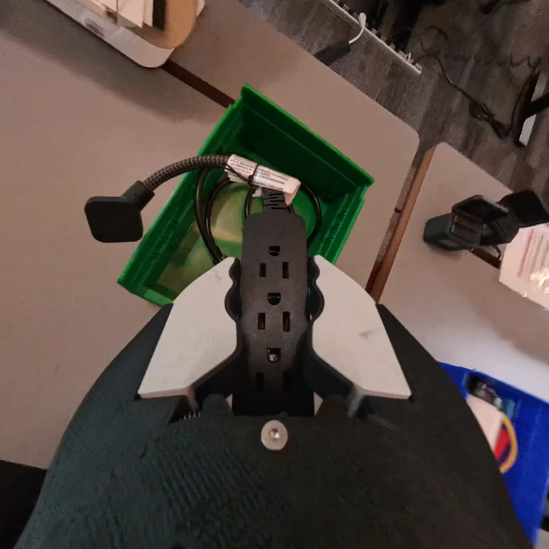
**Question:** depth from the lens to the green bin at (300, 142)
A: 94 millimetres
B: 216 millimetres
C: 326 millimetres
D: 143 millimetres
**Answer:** C

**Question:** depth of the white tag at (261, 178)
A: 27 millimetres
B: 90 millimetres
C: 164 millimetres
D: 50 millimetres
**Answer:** C

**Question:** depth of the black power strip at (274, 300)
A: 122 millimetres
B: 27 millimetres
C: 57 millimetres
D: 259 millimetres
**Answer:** A

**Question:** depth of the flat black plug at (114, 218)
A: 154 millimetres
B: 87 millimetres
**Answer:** A

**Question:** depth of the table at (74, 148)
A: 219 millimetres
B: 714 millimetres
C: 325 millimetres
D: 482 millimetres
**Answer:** C

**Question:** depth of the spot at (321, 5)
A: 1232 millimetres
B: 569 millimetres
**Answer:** A

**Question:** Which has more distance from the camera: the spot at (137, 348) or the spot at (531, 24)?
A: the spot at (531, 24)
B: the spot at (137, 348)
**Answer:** A

